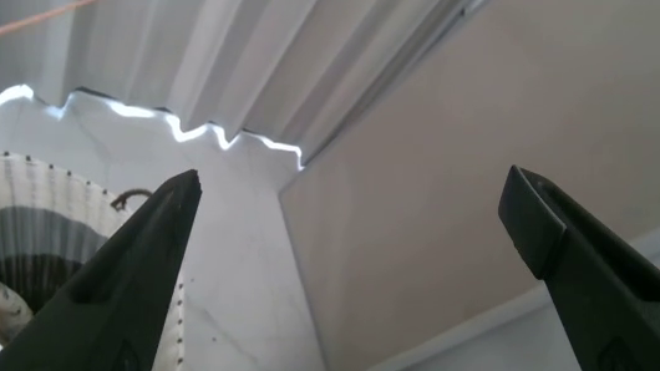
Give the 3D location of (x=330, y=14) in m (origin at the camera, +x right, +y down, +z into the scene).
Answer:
(-0.001, -0.600, 1.410)

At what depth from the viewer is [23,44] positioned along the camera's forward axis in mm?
1155

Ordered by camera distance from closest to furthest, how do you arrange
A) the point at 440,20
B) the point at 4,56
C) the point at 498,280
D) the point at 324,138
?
the point at 498,280
the point at 4,56
the point at 440,20
the point at 324,138

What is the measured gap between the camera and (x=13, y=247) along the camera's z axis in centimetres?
86.2

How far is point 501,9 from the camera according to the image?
1.14 meters

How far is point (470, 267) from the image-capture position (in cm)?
105.3

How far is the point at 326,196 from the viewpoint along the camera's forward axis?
1498mm

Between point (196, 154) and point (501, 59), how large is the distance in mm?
1129

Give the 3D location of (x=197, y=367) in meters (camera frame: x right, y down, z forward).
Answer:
(-0.374, 0.511, 1.108)

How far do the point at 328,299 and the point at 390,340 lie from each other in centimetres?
28.5

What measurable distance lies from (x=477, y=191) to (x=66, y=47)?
124.8 cm

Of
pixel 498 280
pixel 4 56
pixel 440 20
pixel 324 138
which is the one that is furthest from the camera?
pixel 324 138

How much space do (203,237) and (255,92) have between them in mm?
590

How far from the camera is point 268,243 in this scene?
1.51 metres

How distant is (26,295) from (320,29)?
1189 mm

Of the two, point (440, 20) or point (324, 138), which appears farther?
point (324, 138)

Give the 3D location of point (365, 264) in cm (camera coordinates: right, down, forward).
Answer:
(11.1, 25.4, 130.0)

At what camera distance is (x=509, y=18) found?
3.668ft

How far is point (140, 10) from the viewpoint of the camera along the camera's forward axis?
3.924 ft

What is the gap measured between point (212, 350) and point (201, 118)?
0.89 metres

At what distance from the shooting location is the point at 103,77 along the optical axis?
1369 mm

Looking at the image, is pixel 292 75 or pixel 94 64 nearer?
pixel 94 64

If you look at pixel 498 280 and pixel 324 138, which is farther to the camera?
pixel 324 138
